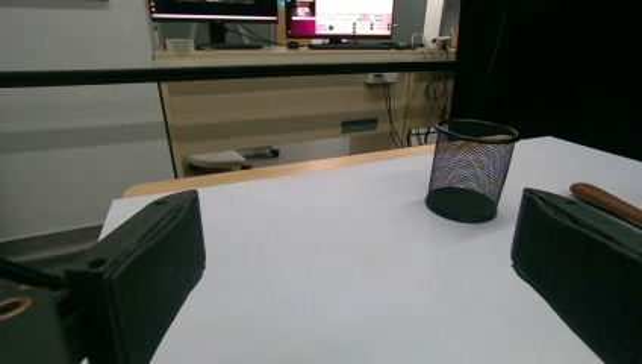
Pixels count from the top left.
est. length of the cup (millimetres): 124
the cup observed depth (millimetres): 347
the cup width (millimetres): 78
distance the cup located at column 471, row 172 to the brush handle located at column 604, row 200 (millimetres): 189
